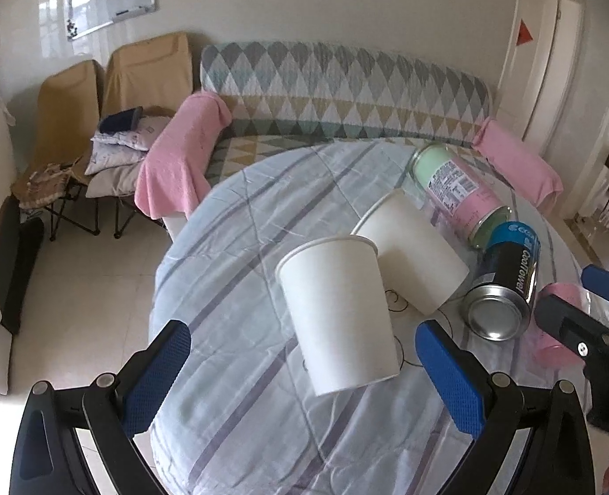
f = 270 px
Measured in 3D, the distance from pixel (86,111) to pixel (470,309) is 67.6 inches.
The depth of pixel (122,310) is 36.4 inches.
Between pixel (470,309) and pixel (434,84), the one lying at greater depth is pixel (434,84).
Pixel (133,379) and pixel (416,250) are 7.2 inches apart.
The distance from pixel (434,84) to pixel (122,310) is 71.2 inches.
Depth-wise, of pixel (416,250) and pixel (133,379), the nearer is pixel (133,379).
Pixel (86,111) has a depth from the camera of 38.2 inches.
Pixel (489,234) has a depth from the camera of 9.3 inches.
